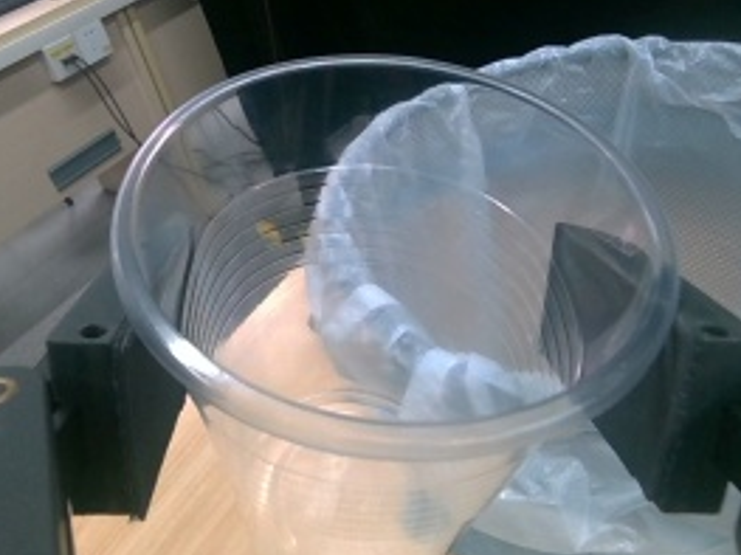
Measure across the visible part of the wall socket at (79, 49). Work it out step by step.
Actual size ~ 16.0 cm
Endpoints: (49, 66), (106, 35)
Apparent size = sqrt((106 - 49)**2 + (66 - 35)**2) = 65 px
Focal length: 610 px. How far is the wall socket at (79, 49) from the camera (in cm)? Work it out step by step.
Distance from the camera = focal length * actual size / apparent size = 610 * 16.0 / 65 = 150.2 cm
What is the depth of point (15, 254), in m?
2.04
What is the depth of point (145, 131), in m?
1.69
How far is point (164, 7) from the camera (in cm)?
161.9
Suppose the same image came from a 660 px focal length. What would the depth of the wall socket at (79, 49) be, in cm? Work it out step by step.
Distance from the camera = focal length * actual size / apparent size = 660 * 16.0 / 65 = 162.5 cm
